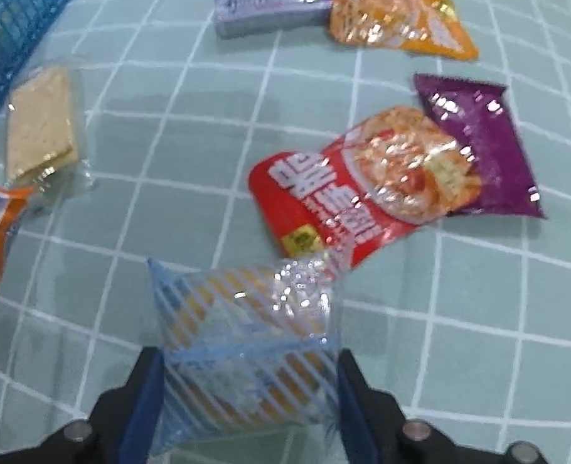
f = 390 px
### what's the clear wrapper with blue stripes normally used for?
it's normally used to hold and protect whatever is packed inside it.

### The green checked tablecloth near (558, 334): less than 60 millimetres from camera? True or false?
false

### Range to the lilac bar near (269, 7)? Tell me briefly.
184 millimetres or so.

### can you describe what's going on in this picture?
a dark two-fingered gripper is at a clear, blue-striped packet on a pale green surface with a white grid pattern. a red packet with a food picture lies just beyond it, partly over a purple packet. more packages sit near the edges, including an orange one and a lilac one at the top and a clear one with something tan inside on the left.

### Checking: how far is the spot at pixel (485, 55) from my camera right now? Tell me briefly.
It's roughly 194 millimetres from the lens.

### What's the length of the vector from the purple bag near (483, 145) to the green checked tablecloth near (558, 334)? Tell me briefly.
Somewhere around 95 millimetres.

